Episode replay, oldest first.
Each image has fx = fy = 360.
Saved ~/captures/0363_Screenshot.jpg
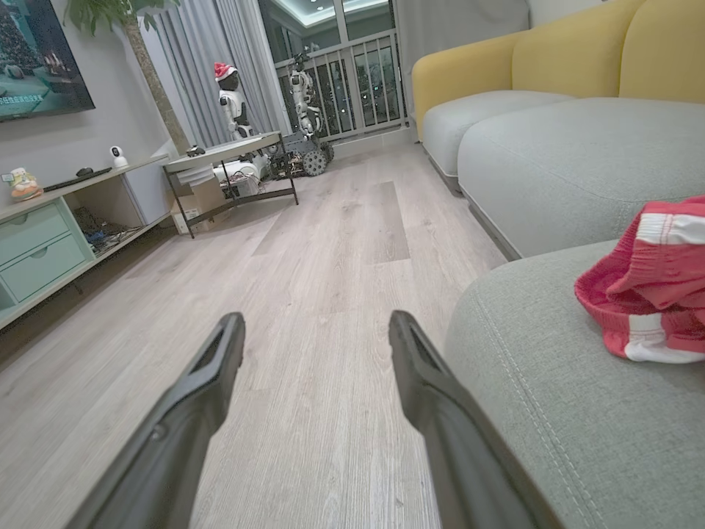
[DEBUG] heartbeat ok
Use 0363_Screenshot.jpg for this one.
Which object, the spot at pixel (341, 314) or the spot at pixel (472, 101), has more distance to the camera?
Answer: spot at pixel (472, 101)
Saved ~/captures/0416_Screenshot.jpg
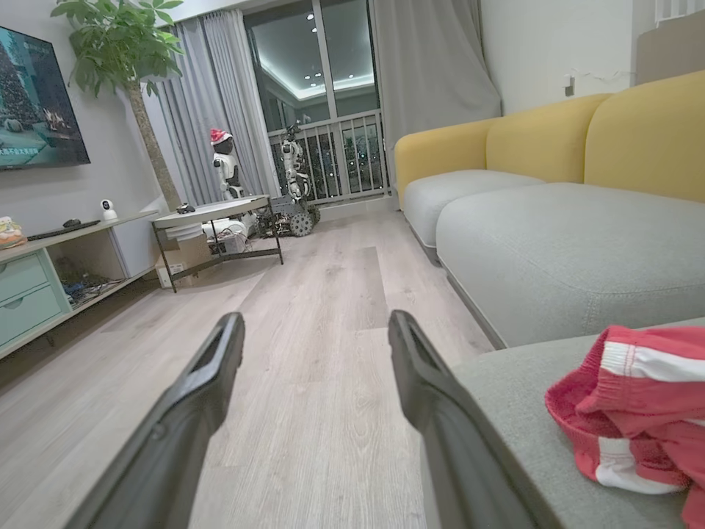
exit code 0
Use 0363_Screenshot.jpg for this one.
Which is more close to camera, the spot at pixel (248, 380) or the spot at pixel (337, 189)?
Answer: spot at pixel (248, 380)
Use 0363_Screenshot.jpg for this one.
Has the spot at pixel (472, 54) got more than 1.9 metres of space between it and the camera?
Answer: yes
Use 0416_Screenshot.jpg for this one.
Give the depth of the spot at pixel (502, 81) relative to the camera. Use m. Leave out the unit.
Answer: 3.29
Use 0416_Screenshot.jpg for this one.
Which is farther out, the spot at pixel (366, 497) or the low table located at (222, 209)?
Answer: low table located at (222, 209)
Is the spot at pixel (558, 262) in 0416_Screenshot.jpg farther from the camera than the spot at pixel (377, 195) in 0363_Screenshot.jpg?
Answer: no
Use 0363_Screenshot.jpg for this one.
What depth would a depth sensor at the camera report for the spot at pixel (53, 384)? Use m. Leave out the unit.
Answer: 1.07
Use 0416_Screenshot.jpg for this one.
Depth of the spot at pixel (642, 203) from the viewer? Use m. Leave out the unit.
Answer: 1.00
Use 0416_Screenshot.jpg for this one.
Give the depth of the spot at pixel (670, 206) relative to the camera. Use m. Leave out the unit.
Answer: 0.93
